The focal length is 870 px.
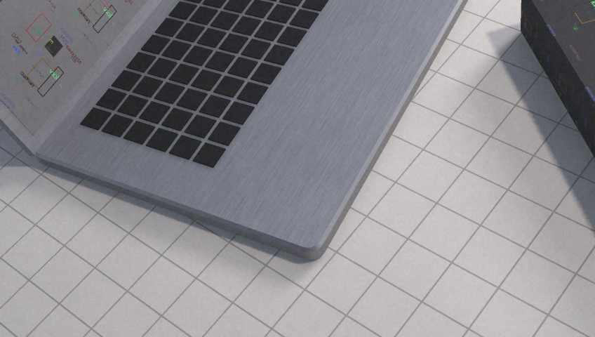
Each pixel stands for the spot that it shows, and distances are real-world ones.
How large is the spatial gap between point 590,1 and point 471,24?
0.292 feet

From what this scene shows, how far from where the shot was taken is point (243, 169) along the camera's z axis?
0.550 metres

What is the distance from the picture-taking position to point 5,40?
0.571m

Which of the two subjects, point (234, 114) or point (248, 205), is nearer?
point (248, 205)

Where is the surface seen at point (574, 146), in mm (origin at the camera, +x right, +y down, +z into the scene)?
(168, -13, 529)

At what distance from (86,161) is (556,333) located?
0.315 meters

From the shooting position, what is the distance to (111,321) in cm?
51.2

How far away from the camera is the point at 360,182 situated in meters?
0.533

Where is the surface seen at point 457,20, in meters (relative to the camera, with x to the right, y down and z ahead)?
(0.113, -0.105, 0.615)

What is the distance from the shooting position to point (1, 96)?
0.571 metres

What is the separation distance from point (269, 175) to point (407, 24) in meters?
0.152

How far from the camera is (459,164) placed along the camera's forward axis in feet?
1.760

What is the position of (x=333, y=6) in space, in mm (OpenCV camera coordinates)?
(26, -117, 629)

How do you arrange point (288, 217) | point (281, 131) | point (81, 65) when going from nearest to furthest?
point (288, 217) → point (281, 131) → point (81, 65)

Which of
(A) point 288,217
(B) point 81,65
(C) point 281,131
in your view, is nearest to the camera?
(A) point 288,217

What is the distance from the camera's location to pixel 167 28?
646 millimetres

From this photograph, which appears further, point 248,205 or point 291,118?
point 291,118

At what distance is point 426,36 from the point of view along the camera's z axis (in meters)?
0.593

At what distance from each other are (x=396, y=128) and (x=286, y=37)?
0.112 meters

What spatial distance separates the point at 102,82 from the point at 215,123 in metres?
0.102

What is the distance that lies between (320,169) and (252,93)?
8.5cm

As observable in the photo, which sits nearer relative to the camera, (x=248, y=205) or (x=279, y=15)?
(x=248, y=205)

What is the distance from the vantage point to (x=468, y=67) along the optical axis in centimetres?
58.5
